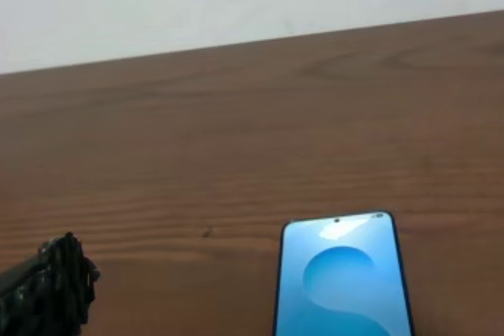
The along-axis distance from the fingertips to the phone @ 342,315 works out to 11.7 cm.
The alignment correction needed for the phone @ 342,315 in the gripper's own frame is 1.3 cm right and 14.8 cm down.
